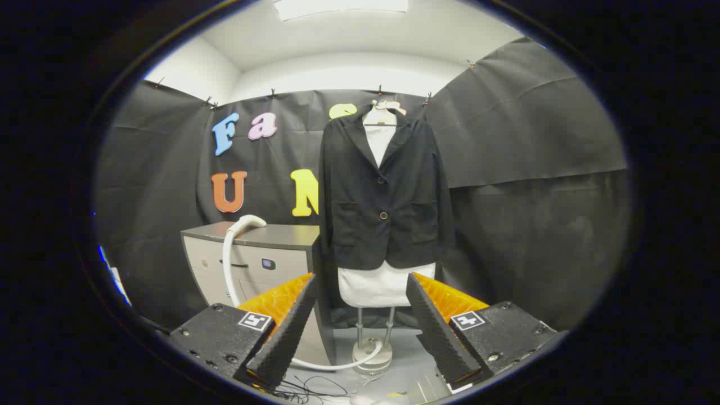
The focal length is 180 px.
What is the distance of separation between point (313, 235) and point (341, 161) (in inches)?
11.74

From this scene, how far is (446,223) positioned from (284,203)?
2.899 feet

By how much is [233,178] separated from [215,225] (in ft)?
1.71

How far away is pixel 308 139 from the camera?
3.337 feet

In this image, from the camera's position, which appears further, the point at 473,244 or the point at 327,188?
the point at 473,244

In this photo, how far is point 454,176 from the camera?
84.9 cm

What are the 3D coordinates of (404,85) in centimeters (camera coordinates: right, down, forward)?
(31.2, -109.5, 108.8)

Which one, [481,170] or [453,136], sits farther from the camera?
[453,136]

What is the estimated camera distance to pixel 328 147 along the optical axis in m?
0.60

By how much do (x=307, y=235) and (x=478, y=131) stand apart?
0.87m

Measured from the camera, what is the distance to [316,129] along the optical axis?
1.02m

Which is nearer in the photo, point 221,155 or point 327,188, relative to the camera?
point 327,188

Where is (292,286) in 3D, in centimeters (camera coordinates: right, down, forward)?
(-5.7, 7.1, 12.0)

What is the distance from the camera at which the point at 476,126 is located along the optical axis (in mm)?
645

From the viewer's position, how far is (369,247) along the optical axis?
1.798 ft

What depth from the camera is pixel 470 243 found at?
0.75 m

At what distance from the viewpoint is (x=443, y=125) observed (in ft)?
2.99
